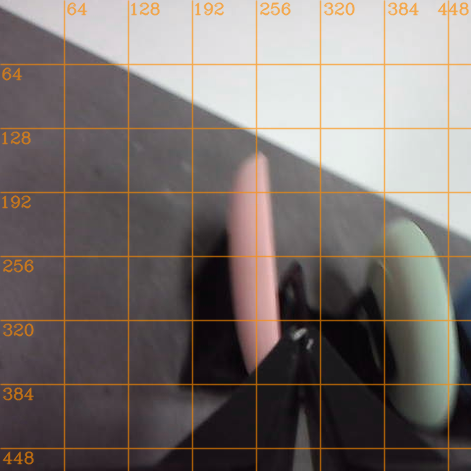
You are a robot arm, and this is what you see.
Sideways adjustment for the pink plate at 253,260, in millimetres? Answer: left 31 mm
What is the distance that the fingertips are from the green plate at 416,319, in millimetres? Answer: approx. 246 mm
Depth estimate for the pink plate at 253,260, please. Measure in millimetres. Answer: approx. 278 mm
